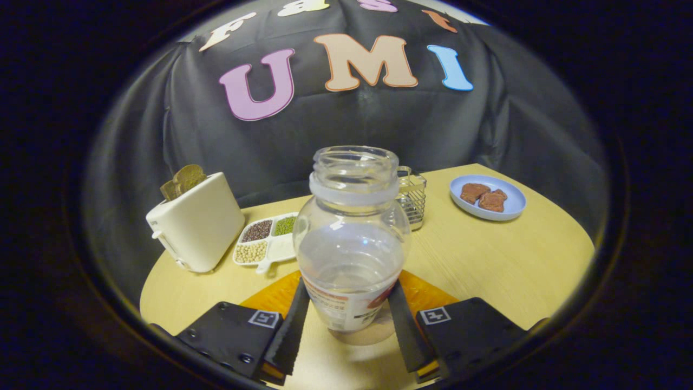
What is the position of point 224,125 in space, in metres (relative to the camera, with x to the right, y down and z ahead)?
(-0.459, -0.315, 0.465)

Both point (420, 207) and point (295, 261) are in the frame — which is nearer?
point (295, 261)

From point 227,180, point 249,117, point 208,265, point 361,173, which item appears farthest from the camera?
point 227,180

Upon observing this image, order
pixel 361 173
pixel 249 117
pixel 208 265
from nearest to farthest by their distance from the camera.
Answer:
pixel 361 173 → pixel 208 265 → pixel 249 117

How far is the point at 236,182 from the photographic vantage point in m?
0.578

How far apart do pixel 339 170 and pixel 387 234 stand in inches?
1.65

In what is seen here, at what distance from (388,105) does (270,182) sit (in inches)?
20.88

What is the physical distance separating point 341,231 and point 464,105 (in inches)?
32.85

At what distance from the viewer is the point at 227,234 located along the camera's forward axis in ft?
0.968

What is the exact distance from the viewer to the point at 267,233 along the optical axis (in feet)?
1.004

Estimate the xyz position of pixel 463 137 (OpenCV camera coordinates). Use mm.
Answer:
(485, -318, 606)

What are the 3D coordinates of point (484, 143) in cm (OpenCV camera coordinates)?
(62.9, -31.6, 61.9)

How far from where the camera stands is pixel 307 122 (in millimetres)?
526

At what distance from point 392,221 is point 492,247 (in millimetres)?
273

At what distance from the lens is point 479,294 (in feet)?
0.501

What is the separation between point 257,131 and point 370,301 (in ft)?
2.092

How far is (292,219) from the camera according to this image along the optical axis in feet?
1.131

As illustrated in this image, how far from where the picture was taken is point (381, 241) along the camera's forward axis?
0.082 m

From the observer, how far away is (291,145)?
55.5 cm

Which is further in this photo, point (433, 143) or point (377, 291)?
point (433, 143)

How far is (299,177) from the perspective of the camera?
0.617 metres

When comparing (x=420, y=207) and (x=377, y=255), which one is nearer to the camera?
(x=377, y=255)

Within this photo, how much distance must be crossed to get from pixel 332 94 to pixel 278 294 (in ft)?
2.031
